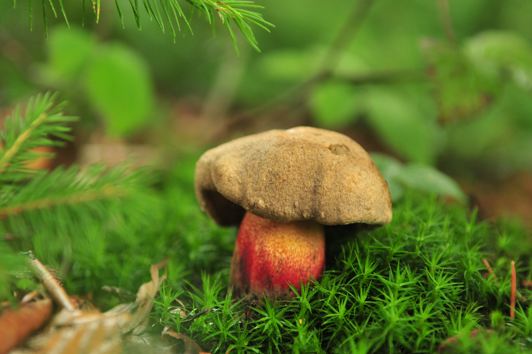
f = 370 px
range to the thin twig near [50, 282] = 0.112 meters
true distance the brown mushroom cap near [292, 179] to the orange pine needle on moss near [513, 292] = 0.088 meters
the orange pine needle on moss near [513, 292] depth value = 0.131 meters
